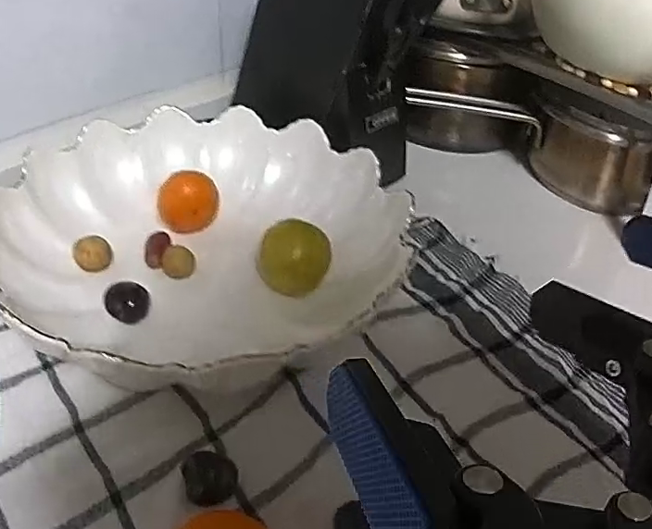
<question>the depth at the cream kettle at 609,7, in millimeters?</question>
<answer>394</answer>
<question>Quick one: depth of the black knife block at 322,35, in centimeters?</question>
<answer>41.8</answer>
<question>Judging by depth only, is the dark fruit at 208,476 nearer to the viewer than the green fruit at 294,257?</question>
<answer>yes</answer>
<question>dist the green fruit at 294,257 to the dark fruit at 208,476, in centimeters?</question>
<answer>15.2</answer>
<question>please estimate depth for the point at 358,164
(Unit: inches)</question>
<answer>16.7</answer>
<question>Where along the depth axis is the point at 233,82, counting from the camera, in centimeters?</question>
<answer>56.6</answer>
